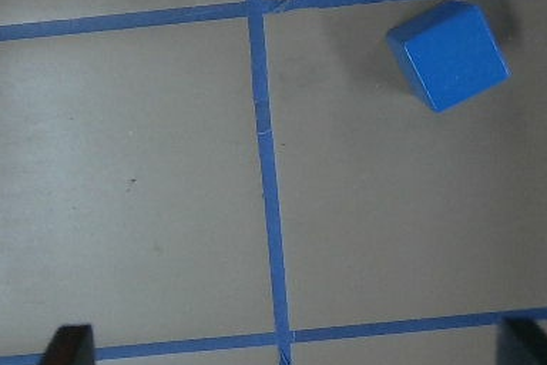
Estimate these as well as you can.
Q: Please state the horizontal and vertical adjustment that aligns the gripper's axis with the blue block.
A: right by 10.8 centimeters, up by 5.5 centimeters
Q: Given the gripper's current pointing direction, how far ahead of the fingertips is the blue block?
A: 23.4 centimeters
